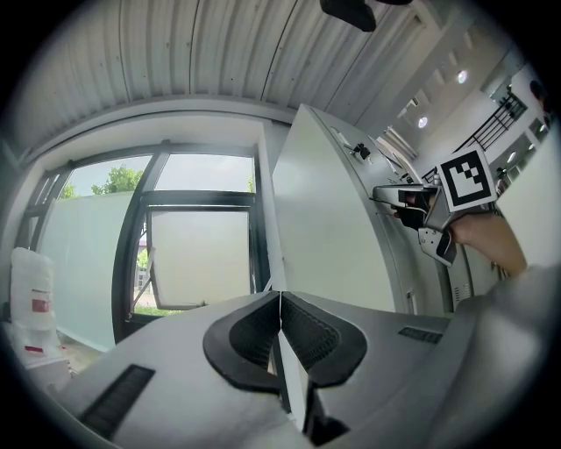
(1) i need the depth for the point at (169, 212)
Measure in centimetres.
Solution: 84.2 centimetres
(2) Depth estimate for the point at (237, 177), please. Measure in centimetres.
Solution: 118.0 centimetres
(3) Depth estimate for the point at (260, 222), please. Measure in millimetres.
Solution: 905 millimetres
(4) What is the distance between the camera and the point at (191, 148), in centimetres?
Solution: 109.6 centimetres
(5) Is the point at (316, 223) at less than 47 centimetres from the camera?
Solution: Yep
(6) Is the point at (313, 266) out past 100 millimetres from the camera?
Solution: Yep
